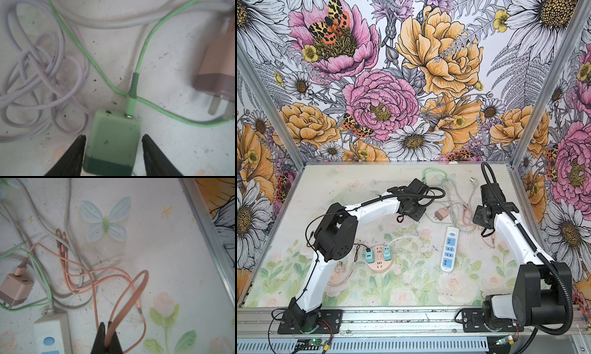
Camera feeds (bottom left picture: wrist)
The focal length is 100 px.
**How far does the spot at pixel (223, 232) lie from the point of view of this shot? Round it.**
27 centimeters

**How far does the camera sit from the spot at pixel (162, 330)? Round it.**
20 centimeters

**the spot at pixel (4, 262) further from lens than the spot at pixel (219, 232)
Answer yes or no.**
no

